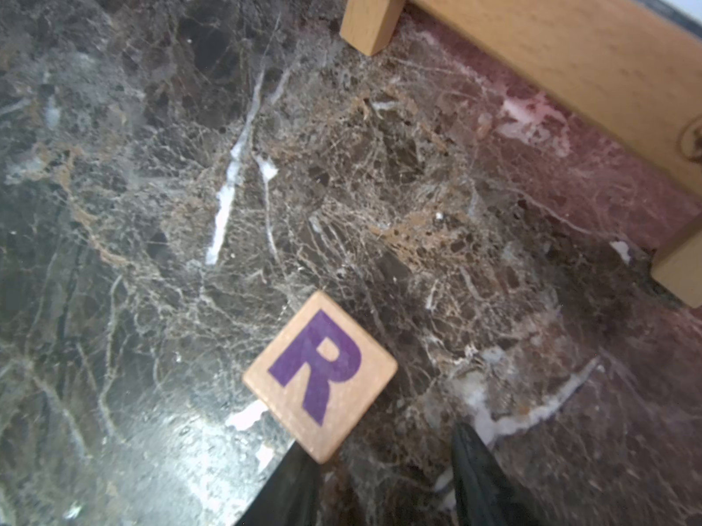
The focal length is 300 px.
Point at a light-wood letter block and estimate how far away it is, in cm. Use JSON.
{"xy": [323, 370], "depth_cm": 7.5}
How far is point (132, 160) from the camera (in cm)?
12.3
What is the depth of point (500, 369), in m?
0.10
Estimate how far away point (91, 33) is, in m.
0.14
